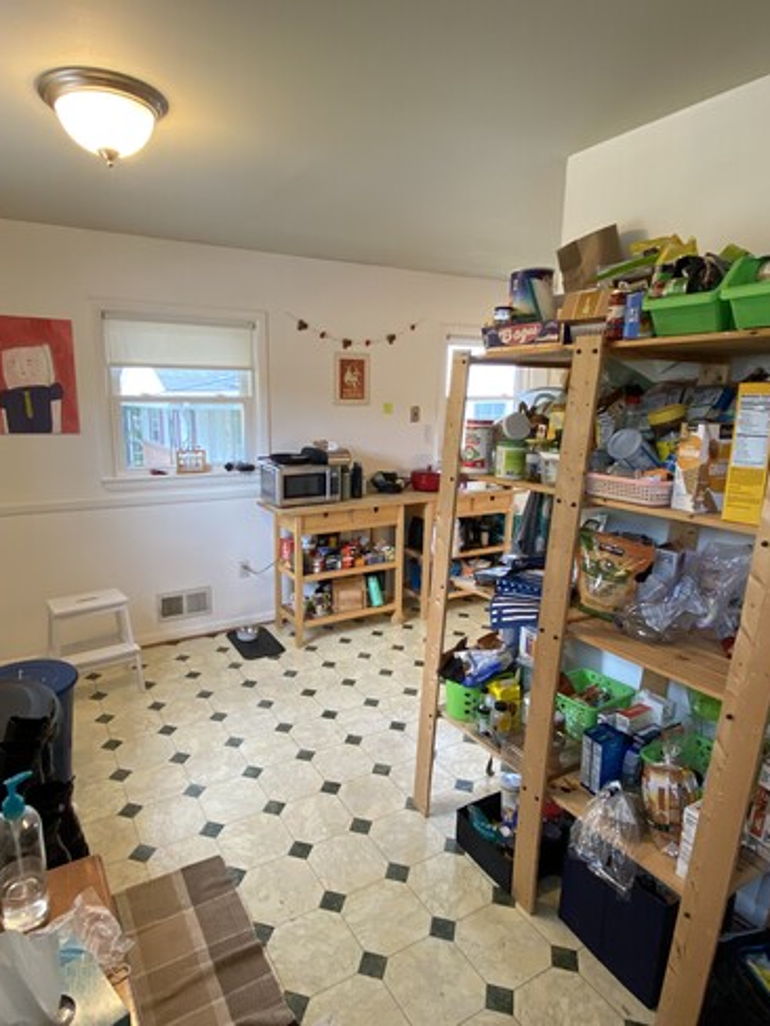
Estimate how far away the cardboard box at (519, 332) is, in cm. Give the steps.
Edges: (482, 335), (567, 331)
Real size: about 24.6 cm
Size in the image = sqrt((567 - 482)^2 + (335 - 331)^2) = 85 px
Focal length: about 590 px
Depth = focal length * real size / size in the image = 590 * 24.6 / 85 = 170.8 cm
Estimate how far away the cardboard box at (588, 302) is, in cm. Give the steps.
Edges: (561, 305), (609, 303)
Real size: about 13.0 cm
Size in the image = sqrt((609 - 561)^2 + (305 - 303)^2) = 48 px
Depth = focal length * real size / size in the image = 590 * 13.0 / 48 = 159.8 cm
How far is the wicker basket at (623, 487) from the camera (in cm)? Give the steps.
Edges: (585, 487), (671, 493)
Real size: about 21.2 cm
Size in the image = sqrt((671 - 585)^2 + (493 - 487)^2) = 86 px
Depth = focal length * real size / size in the image = 590 * 21.2 / 86 = 145.4 cm
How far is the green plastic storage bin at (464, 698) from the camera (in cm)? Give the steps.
Edges: (460, 683), (460, 722)
Real size: about 13.9 cm
Size in the image = 722 - 683 = 39 px
Depth = focal length * real size / size in the image = 590 * 13.9 / 39 = 210.3 cm
